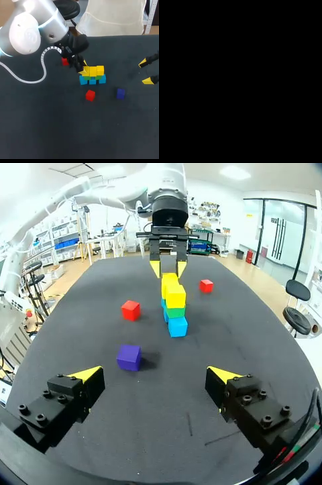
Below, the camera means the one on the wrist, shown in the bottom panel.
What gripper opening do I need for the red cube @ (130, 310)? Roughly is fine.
4 centimetres.
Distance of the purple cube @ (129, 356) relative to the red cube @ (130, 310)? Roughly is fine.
12 centimetres.
